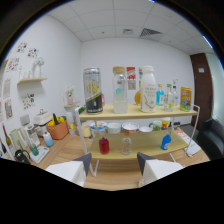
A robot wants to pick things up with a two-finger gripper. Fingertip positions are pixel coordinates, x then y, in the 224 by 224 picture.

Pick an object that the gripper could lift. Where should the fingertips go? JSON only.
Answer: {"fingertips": [[121, 139], [131, 139]]}

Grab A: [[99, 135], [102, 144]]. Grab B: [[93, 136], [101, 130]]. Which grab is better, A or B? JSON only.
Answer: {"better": "A", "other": "misses"}

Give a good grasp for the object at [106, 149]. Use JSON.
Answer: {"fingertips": [[96, 143], [107, 135]]}

